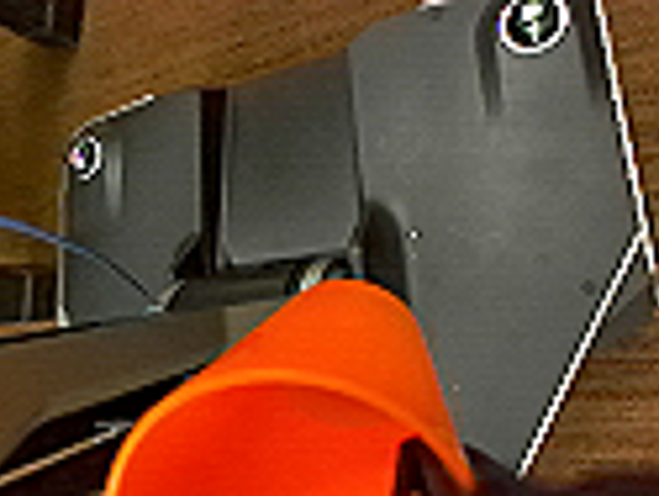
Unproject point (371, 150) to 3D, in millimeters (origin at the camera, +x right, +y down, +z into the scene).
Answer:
(41, -94, 457)

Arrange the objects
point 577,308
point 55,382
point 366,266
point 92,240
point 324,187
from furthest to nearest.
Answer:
point 92,240, point 324,187, point 366,266, point 577,308, point 55,382

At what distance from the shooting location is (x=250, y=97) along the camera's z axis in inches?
23.58

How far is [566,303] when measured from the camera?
0.361 metres

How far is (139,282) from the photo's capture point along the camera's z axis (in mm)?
578

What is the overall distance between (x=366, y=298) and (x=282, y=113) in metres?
0.453

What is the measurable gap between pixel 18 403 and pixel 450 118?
375 millimetres

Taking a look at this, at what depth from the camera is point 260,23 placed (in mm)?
741

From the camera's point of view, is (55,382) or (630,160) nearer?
(55,382)

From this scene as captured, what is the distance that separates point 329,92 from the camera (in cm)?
53.9

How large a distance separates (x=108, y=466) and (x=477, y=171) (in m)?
0.342

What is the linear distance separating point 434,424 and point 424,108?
0.386m

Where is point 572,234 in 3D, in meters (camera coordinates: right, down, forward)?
(0.194, -0.011, 0.368)

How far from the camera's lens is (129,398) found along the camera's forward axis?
0.231 metres

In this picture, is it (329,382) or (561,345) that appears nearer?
(329,382)

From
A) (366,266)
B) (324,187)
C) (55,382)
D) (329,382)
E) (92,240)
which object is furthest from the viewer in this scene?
(92,240)

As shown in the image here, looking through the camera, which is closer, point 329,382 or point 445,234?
point 329,382

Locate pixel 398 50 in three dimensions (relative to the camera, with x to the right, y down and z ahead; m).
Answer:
(0.067, -0.193, 0.460)

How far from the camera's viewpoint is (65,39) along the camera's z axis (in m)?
1.005

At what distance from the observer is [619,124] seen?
0.365 metres

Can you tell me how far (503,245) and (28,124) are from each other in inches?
39.47

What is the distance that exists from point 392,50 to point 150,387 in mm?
374

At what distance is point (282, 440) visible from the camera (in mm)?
133
